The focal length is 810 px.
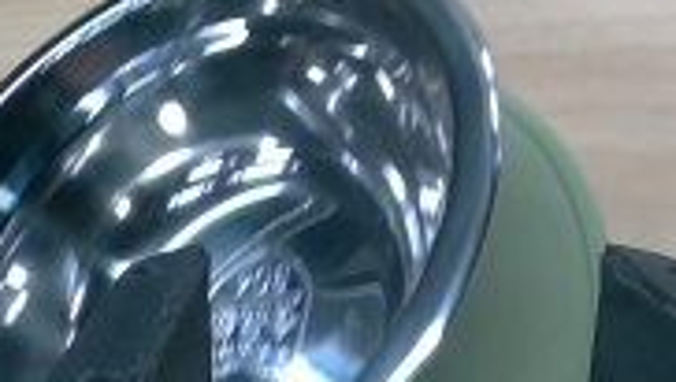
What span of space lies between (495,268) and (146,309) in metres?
0.092

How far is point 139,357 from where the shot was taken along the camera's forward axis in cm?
7.5

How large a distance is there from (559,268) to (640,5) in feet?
0.236

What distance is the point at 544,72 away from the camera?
190 mm

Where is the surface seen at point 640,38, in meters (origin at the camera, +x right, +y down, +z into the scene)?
(0.068, -0.034, 0.184)

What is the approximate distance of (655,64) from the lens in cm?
17.8

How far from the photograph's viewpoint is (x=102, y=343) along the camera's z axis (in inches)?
3.09

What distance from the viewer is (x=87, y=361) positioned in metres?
0.074

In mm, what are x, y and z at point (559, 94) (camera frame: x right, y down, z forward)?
(50, -21, 185)

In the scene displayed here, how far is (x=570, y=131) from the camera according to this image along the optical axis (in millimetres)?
178

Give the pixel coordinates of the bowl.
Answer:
(198, 191)

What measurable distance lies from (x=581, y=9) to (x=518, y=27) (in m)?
0.015

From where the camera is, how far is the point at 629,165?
16.6 centimetres

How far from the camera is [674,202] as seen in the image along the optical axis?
15.8 cm

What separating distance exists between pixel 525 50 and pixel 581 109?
0.081ft
